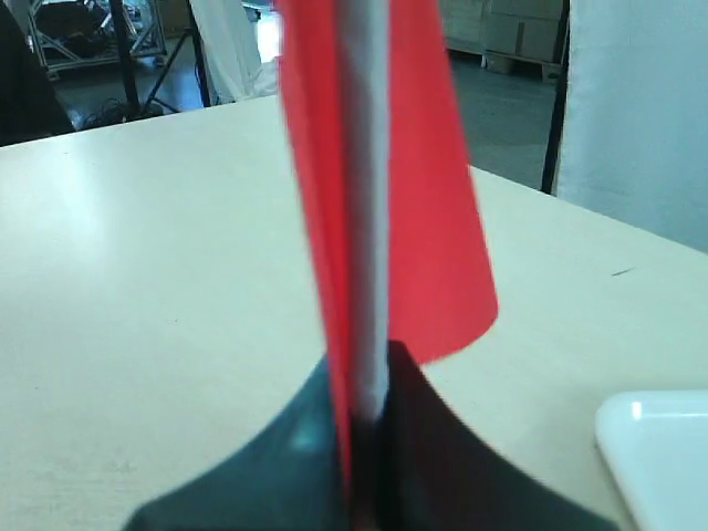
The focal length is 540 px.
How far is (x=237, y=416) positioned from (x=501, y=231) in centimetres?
25.2

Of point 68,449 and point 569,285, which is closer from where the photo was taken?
point 68,449

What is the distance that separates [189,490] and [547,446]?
0.23m

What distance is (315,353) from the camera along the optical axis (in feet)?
1.03

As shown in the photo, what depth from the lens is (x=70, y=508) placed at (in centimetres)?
23.4

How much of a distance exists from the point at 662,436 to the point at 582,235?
0.643 ft

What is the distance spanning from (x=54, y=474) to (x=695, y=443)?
29.0 centimetres

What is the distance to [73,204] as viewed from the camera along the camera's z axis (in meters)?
0.49

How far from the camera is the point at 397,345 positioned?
0.11m

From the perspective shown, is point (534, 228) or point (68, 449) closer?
point (68, 449)

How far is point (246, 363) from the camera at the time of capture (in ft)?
1.01

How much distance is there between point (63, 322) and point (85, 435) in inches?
4.04

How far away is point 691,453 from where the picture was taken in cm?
24.4

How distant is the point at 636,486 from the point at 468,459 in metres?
0.20

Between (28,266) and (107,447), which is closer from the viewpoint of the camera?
(107,447)

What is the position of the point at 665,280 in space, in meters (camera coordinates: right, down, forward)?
(0.208, 0.025, 0.366)

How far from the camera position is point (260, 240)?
42.7cm

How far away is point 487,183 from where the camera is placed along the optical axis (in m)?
0.51

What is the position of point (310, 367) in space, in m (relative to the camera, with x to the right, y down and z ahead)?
(-0.024, 0.069, 0.303)

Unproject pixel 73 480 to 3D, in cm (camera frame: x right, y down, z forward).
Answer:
(-12.5, 10.6, 24.6)

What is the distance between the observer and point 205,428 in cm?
26.8
